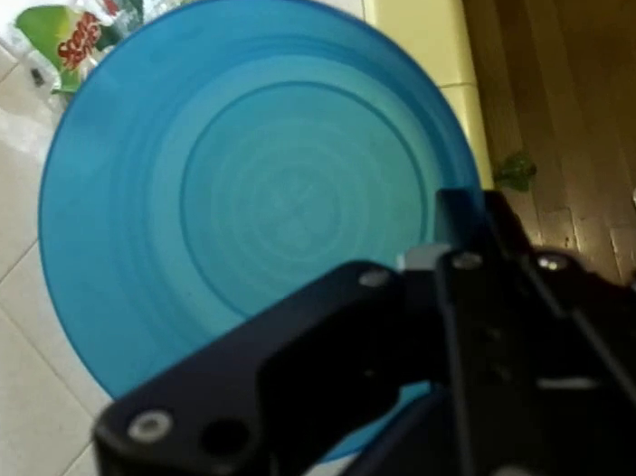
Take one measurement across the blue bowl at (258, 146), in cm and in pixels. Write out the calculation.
True size ≈ 10.7 cm
Edges: (41, 253), (422, 70)
Apparent size = √((422 − 41)² + (253 − 70)²) = 423 px
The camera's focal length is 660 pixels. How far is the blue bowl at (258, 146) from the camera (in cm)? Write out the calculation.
Distance = focal length × true size / apparent size = 660 × 10.7 / 423 = 16.7 cm
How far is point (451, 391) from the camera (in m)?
0.088
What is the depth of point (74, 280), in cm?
17.2
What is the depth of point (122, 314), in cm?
17.5
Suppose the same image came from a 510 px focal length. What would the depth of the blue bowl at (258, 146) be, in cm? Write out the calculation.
Distance = focal length × true size / apparent size = 510 × 10.7 / 423 = 12.9 cm
